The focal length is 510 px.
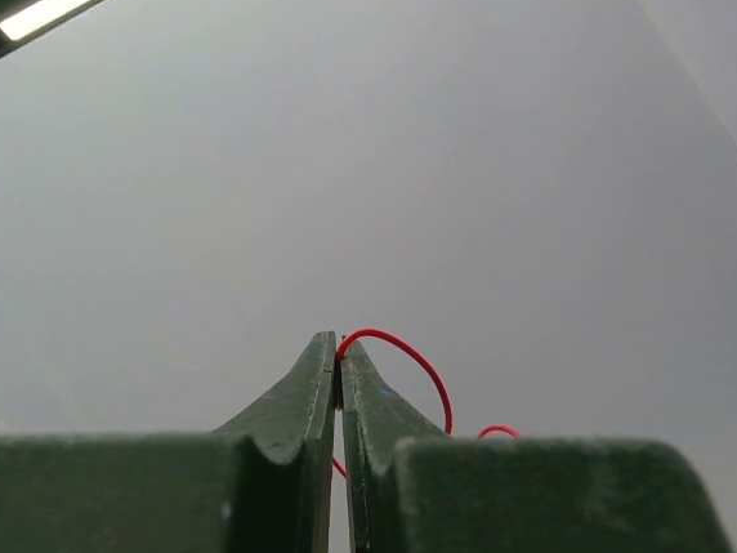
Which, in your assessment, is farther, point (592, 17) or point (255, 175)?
point (592, 17)

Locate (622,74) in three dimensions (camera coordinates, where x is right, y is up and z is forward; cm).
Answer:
(30.7, 24.4, 62.3)

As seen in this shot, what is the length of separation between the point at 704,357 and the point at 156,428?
63.2 cm

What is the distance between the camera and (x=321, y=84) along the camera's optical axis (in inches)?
22.34

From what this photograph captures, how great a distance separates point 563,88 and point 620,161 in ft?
0.362

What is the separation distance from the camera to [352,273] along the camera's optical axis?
1.819 feet

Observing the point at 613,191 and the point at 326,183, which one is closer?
the point at 326,183

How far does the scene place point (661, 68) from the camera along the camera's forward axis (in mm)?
632

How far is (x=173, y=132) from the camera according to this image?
0.539 meters

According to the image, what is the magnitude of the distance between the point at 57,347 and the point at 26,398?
6.0 cm

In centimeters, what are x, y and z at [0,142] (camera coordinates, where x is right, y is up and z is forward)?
(-38.8, 14.1, 51.1)

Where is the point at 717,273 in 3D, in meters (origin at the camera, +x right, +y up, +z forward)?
(0.420, 0.003, 0.624)

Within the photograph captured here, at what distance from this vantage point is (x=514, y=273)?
583 mm

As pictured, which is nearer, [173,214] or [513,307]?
[173,214]

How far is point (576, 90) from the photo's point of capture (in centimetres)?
61.2

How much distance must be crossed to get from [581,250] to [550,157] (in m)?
0.114

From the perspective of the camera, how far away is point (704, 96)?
2.110ft

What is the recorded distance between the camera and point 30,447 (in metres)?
0.032

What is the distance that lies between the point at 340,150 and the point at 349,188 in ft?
0.147

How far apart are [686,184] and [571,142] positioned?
154 mm

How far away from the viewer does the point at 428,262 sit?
1.865ft
